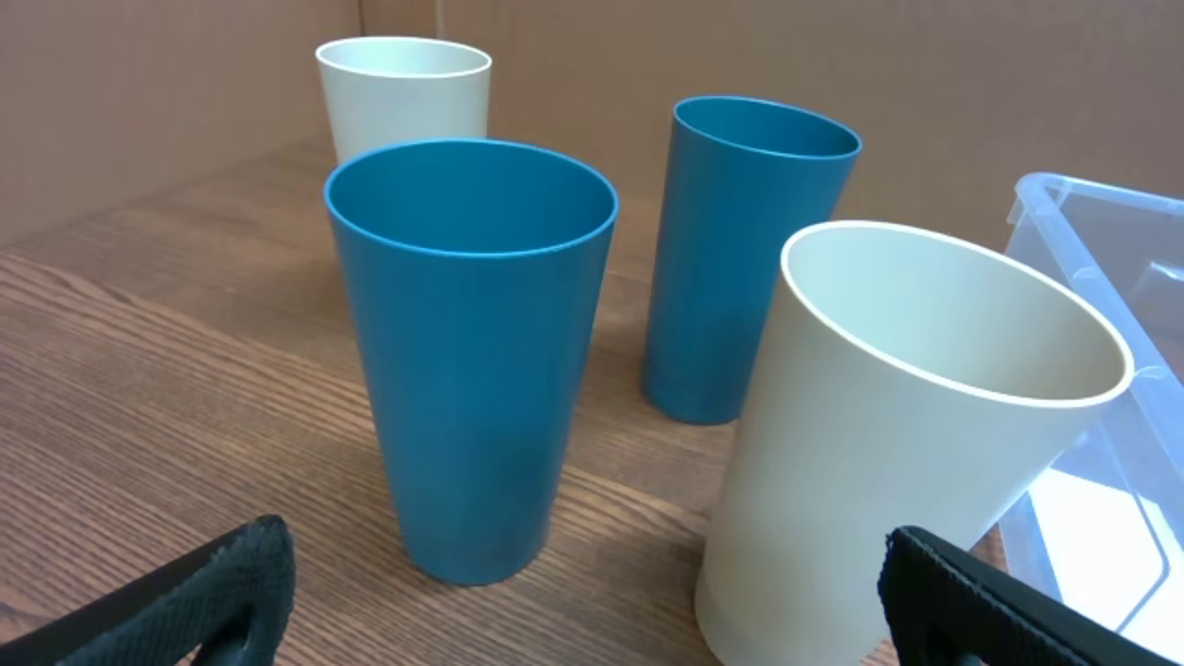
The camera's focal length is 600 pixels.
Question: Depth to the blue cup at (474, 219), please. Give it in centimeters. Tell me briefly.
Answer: The blue cup at (474, 219) sits 23.7 cm from the camera.

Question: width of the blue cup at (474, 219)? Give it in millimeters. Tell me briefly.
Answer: Width-wise, the blue cup at (474, 219) comes in at 74 mm.

